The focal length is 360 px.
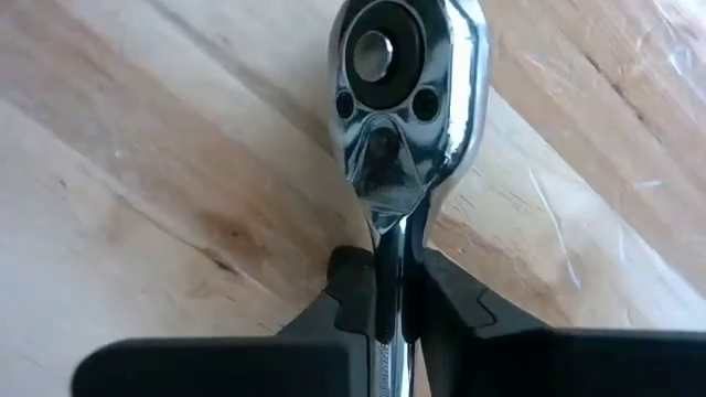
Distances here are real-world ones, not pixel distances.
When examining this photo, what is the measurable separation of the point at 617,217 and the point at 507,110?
0.157 ft

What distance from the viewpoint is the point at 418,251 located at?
0.084 m

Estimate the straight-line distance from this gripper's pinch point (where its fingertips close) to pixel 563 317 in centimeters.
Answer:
5.7

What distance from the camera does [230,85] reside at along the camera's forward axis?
89 mm

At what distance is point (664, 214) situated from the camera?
4.16 inches

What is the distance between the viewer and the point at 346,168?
8.1 cm

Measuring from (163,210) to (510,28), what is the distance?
0.102m

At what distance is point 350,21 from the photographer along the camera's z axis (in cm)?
7.5

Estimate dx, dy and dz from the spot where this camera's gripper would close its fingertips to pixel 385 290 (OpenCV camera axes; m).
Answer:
(-0.005, 0.003, -0.027)

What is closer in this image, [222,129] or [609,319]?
[222,129]

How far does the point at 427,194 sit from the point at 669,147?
0.078 metres

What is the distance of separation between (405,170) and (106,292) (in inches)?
3.59

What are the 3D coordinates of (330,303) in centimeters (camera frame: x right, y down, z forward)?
(-0.6, 2.0, 6.8)

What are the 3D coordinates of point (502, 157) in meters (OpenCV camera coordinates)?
(0.039, -0.012, 0.098)

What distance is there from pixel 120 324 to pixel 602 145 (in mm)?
147

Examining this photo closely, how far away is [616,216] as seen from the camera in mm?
105

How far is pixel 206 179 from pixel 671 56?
5.02 inches

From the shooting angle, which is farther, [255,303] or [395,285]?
[255,303]

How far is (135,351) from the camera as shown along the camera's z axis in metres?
0.035

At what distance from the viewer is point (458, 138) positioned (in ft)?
0.239

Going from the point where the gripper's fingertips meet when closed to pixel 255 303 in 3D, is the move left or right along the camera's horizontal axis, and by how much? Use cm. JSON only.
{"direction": "left", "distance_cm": 4.1}

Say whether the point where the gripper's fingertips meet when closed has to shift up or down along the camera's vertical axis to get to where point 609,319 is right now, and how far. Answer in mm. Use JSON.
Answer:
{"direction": "down", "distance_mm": 20}

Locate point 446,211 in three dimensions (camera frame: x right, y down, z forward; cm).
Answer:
(2.4, 0.3, 10.1)

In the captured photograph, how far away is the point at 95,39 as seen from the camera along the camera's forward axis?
8.4 cm

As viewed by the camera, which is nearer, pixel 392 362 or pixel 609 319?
pixel 392 362
